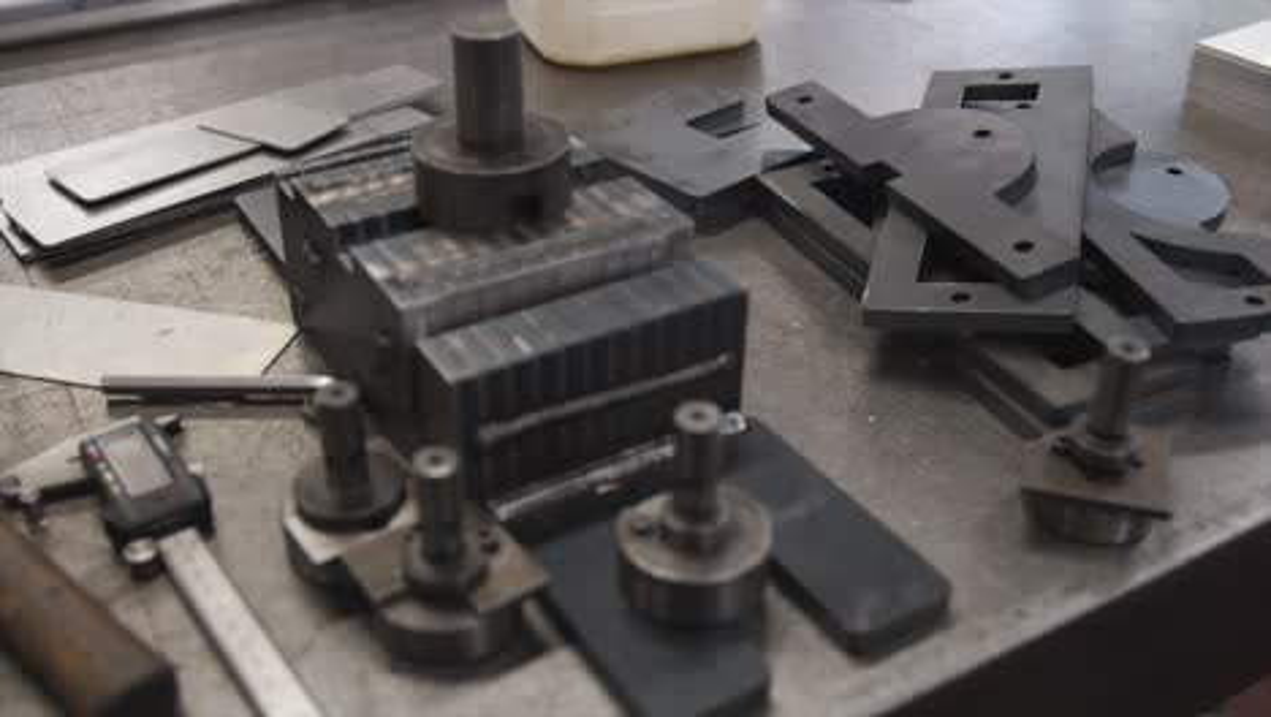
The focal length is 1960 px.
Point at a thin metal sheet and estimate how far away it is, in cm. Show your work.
Location: (943, 180)
Endpoints: (791, 88), (1076, 262)
Size in the image = √((1076 − 791)² + (262 − 88)²) = 334 px
True size ≈ 15.5 cm
Distance from the camera = focal length × true size ÷ size in the image = 1960 × 15.5 ÷ 334 = 91.0 cm
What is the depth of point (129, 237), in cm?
95.7
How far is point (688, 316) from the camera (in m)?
0.759
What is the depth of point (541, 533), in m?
0.751
